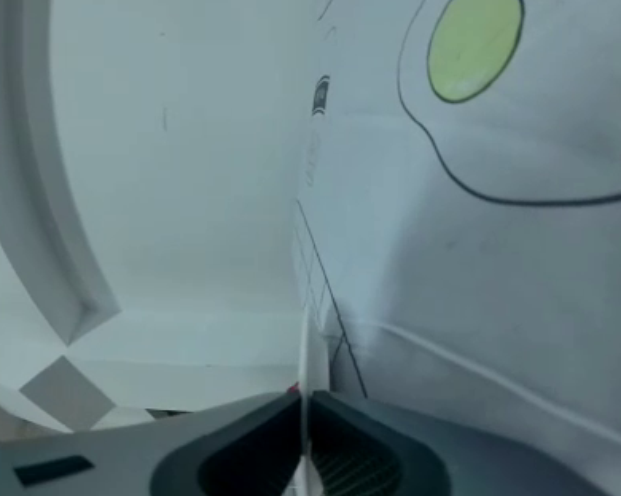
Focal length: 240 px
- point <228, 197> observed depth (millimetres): 533
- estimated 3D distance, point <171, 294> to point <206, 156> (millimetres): 430
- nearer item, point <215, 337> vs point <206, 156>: point <206, 156>
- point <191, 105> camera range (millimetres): 413
